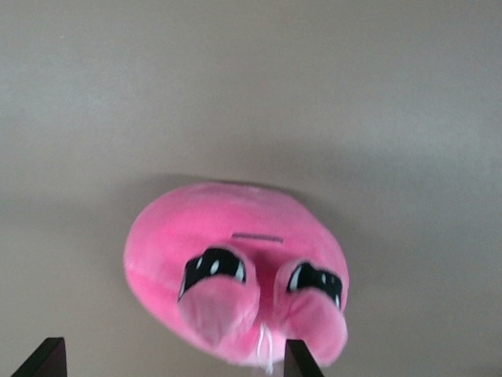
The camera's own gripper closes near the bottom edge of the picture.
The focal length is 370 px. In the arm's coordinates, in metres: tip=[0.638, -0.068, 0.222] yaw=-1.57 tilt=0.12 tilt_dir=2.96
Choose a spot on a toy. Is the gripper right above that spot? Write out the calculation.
Toy: pixel (232, 264)
Spot straight below the gripper: (187, 279)
Error right in the image ≈ 0.032 m
Error up in the image ≈ 0.009 m
Image right, in the arm's axes = (cos(yaw), sin(yaw)) = (cos(-1.57), sin(-1.57)) = (0.001, -1.000)
Image up, in the arm's axes = (-sin(yaw), cos(yaw)) = (1.000, 0.001)
Move = error right · image right + error up · image up = 0.032 · (0.001, -1.000) + 0.009 · (1.000, 0.001) = (0.009, -0.032) m
Target = tip + move = (0.638, -0.068) + (0.009, -0.032) = (0.647, -0.100) m
Distance to move = √(0.009² + (-0.032)²) = 0.033 m
Lined up (within 0.02 m)? 0.033 ≥ 0.02, so no
